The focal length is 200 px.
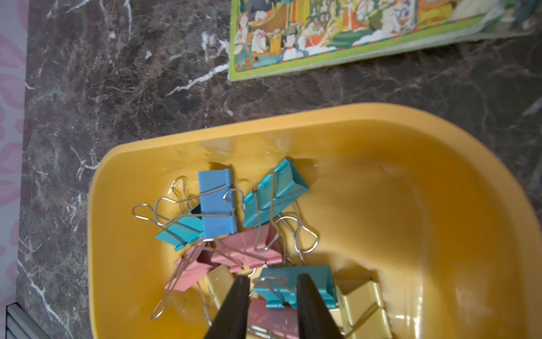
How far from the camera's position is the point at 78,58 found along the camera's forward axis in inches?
11.91

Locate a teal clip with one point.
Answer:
(314, 281)

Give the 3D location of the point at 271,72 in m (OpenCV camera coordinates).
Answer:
(0.000, -0.071, 0.161)

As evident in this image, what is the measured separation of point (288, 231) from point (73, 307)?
0.379 meters

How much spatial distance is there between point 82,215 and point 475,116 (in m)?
0.438

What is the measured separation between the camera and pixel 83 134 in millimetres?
293

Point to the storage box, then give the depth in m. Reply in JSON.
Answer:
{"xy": [264, 124], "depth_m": 0.094}

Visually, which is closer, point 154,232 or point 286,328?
point 286,328

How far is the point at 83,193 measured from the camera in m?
0.292

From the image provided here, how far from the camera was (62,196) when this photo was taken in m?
0.321

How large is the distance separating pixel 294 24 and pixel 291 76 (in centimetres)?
3.4

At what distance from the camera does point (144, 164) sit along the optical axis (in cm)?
16.7

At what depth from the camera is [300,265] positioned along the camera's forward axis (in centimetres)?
15.0

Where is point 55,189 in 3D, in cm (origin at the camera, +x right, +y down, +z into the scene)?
(-35.6, 3.1, 33.1)

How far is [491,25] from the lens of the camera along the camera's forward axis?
0.336ft

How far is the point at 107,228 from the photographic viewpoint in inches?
6.35

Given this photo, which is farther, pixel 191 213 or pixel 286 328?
pixel 191 213

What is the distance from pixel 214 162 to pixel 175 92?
9.3 cm

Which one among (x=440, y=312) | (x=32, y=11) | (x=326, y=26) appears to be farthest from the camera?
(x=32, y=11)
